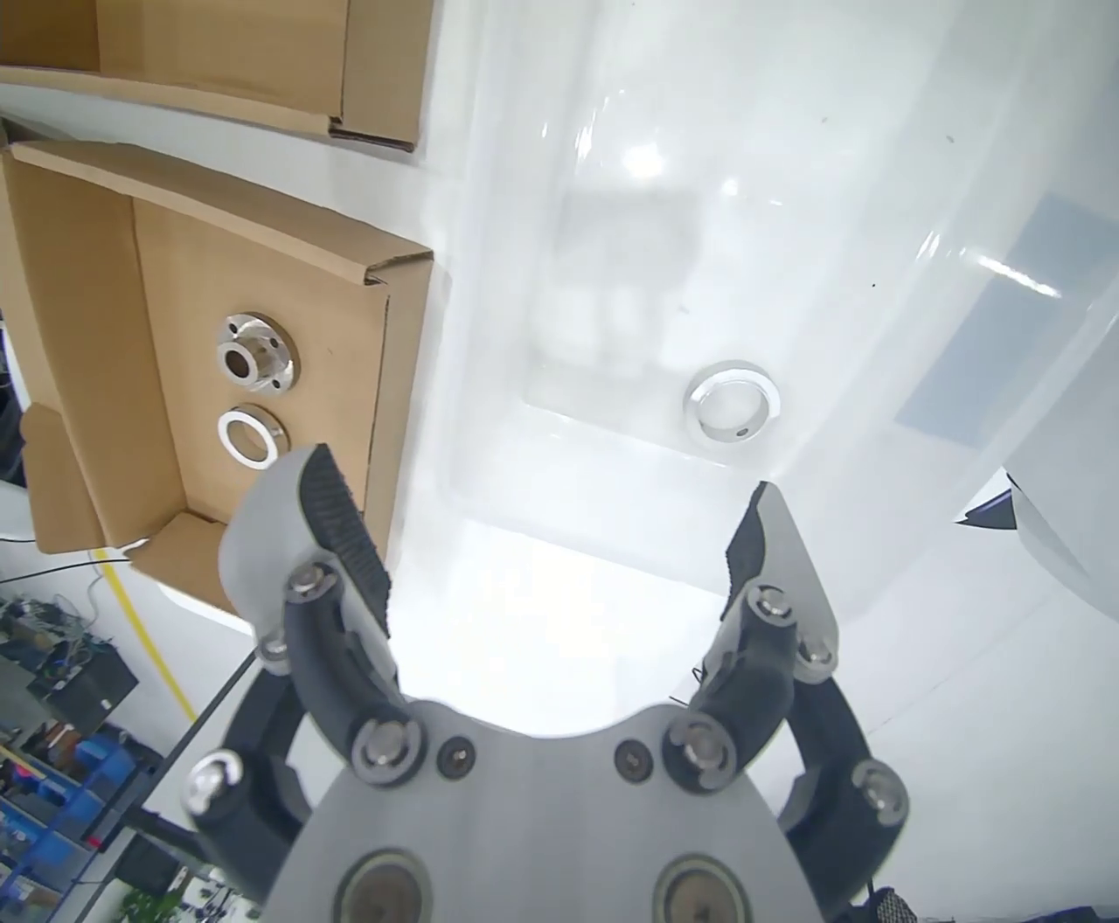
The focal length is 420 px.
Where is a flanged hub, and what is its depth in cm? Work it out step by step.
Position in the image: (256, 348)
Edges: (251, 392), (268, 317)
Size in pixels = √((268 - 251)² + (392 - 317)²) = 77 px
Actual size ≈ 4.9 cm
Distance = focal length × actual size / size in pixels = 420 × 4.9 / 77 = 26.7 cm
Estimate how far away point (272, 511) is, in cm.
8.5
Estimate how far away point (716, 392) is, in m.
0.230
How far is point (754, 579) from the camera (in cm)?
9.0
